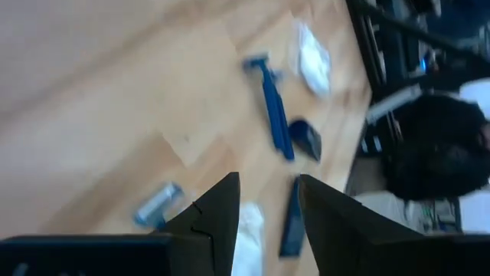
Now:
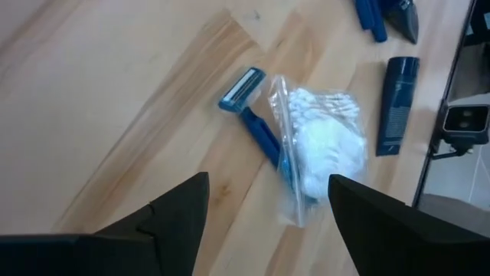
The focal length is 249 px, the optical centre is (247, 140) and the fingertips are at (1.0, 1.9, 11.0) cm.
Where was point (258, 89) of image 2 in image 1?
[174, 203]
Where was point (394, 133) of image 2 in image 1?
[295, 238]
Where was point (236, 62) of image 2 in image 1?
[159, 177]
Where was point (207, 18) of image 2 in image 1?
[141, 140]
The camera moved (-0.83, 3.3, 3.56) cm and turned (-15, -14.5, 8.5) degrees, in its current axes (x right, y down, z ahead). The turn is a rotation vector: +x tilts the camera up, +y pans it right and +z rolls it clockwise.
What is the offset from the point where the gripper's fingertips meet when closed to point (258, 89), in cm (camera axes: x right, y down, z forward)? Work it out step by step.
In image 1: (174, 203)
Lens distortion: small
With the camera's turn undone = (174, 203) rotated by (15, 14.5, -8.5) degrees = (245, 140)
Shift in y = 140 − 89 = 51 px
Pixels from centre = 140 − 140 = 0 px
Depth = (focal length × move down − pixels from centre × move ahead) / shift = (249 × 3.3 − 0 × 3.56) / 51 = (821.7 − 0) / 51 = 821.7 / 51 = 16.1 cm
Right of the camera = (x − centre x) × depth / focal length = (258 − 247) × 16.1 / 249 = 0.7 cm
Down from the camera = (y − centre y) × depth / focal length = (89 − 140) × 16.1 / 249 = -3.3 cm
Offset = (right, down, depth) − fingertips = (0.7, -3.3, 16.1) − (1.0, 1.9, 11.0) = (-0.3, -5.2, 5.1) cm
Between the fingers? no
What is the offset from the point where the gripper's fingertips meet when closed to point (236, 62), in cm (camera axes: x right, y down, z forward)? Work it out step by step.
In image 1: (159, 177)
Lens distortion: small
With the camera's turn undone = (159, 177) rotated by (15, 14.5, -8.5) degrees = (227, 118)
Shift in y = 118 − 62 = 56 px
Pixels from centre = 118 − 140 = -22 px
Depth = (focal length × move down − pixels from centre × move ahead) / shift = (249 × 3.3 − (-22) × 3.56) / 56 = (821.7 − (-78.32)) / 56 = 900.02 / 56 = 16.1 cm
Right of the camera = (x − centre x) × depth / focal length = (236 − 247) × 16.1 / 249 = -0.7 cm
Down from the camera = (y − centre y) × depth / focal length = (62 − 140) × 16.1 / 249 = -5.0 cm
Offset = (right, down, depth) − fingertips = (-0.7, -5.0, 16.1) − (1.0, 1.9, 11.0) = (-1.7, -6.9, 5.1) cm
Between the fingers? no
